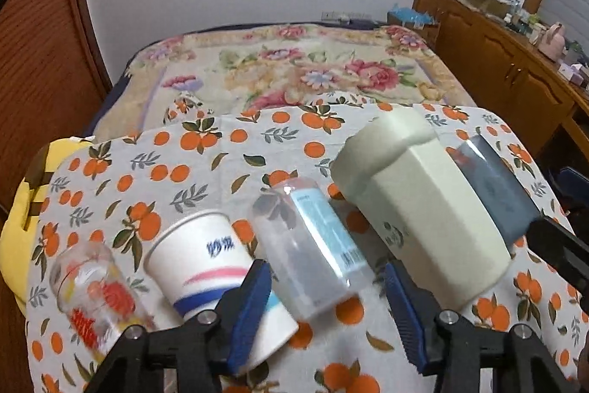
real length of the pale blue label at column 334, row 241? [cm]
Roughly 5.9 centimetres
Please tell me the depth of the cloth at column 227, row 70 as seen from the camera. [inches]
Roughly 30.7 inches
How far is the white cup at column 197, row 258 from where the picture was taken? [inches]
Roughly 4.9 inches
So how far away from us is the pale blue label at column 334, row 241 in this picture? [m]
Roughly 0.151 metres
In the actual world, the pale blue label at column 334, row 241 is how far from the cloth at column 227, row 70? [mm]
Roughly 856 millimetres
